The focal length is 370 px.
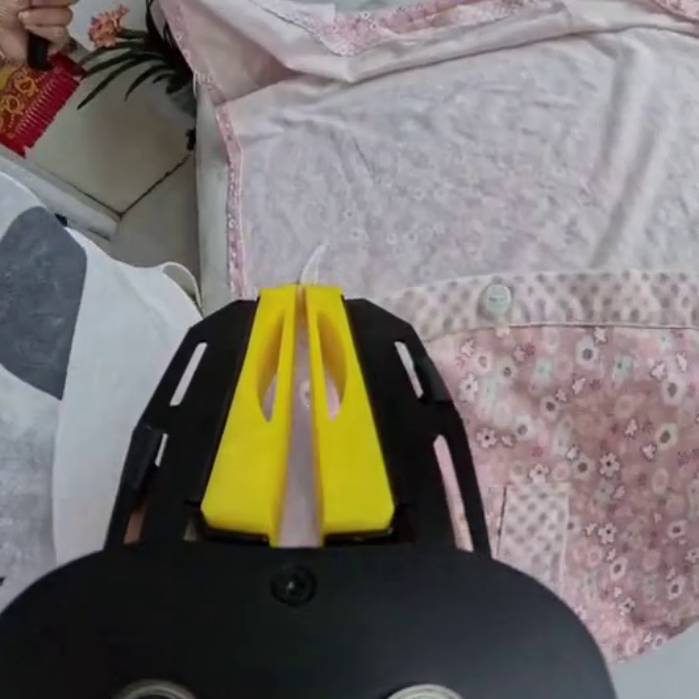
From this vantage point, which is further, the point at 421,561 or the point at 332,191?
the point at 332,191

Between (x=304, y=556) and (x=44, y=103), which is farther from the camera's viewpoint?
(x=44, y=103)

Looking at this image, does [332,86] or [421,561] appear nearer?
[421,561]

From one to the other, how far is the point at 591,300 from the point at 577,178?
87 millimetres

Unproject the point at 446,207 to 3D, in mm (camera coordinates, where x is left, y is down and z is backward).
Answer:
(-70, -95, -240)

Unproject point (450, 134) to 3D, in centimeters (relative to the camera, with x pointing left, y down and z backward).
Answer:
(-8.4, -16.1, -25.2)

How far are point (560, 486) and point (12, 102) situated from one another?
6.853 ft

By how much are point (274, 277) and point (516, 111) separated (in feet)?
0.763

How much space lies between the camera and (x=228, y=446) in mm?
70

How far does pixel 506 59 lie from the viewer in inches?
9.74

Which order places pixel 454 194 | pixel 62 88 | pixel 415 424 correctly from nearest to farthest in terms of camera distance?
pixel 415 424 < pixel 454 194 < pixel 62 88

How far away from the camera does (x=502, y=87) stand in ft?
0.799

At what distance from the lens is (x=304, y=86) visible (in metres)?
0.315

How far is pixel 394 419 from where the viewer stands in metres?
0.079

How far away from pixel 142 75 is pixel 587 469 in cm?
161.3

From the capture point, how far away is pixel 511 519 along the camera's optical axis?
0.178 metres

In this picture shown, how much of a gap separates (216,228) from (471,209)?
0.237 m

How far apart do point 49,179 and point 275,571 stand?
2.196m

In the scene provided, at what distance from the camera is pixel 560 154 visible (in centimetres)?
21.4

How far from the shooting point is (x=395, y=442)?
0.075 metres

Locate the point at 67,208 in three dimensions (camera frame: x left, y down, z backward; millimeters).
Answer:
(1505, -736, -1499)

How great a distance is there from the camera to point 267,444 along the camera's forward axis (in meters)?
0.072

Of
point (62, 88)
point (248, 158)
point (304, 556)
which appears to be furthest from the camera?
point (62, 88)
